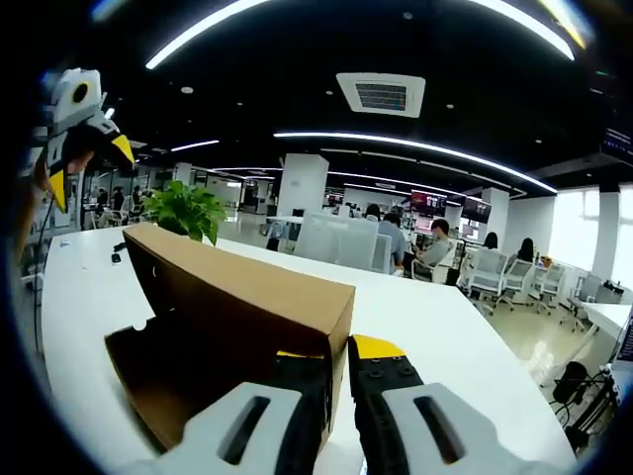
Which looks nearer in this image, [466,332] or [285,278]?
[285,278]

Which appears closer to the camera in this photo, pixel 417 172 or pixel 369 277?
pixel 369 277

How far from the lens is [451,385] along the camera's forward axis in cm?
28.2

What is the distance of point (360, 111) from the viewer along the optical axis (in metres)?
2.580

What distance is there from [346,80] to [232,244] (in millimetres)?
2156

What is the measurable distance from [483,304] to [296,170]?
4.802 m

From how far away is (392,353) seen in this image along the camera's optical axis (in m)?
0.085

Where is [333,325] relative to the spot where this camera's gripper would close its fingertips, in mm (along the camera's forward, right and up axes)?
(-49, -10, 23)

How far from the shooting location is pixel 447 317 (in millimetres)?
579

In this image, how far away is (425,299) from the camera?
2.378ft

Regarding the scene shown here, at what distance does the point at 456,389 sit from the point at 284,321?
15.85 inches

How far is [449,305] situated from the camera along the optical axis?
2.224ft

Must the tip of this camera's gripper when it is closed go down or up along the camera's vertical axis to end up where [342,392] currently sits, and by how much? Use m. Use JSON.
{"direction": "down", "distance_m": 0.189}

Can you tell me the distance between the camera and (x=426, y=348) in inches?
16.24

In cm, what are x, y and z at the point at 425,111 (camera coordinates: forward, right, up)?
(227.7, 131.5, 182.3)

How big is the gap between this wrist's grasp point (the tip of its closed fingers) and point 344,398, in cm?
23.5

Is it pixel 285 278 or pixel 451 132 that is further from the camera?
pixel 451 132

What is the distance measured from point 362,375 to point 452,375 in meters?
0.403

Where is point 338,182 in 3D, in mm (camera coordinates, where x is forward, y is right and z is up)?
(5003, 186, 1467)

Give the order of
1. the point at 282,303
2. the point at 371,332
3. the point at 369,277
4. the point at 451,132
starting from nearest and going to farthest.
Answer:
the point at 282,303, the point at 371,332, the point at 369,277, the point at 451,132

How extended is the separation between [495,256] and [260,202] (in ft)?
16.397

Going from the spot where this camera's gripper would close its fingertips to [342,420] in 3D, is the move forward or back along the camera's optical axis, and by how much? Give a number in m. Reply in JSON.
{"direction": "forward", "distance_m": 0.092}

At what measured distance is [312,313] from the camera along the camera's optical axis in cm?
8.4

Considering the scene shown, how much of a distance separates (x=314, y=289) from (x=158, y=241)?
0.149 meters

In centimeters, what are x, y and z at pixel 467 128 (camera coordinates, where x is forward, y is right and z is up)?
(230.1, 204.2, 171.4)

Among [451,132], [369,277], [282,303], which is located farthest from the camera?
[451,132]

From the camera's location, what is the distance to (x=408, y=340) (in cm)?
44.7
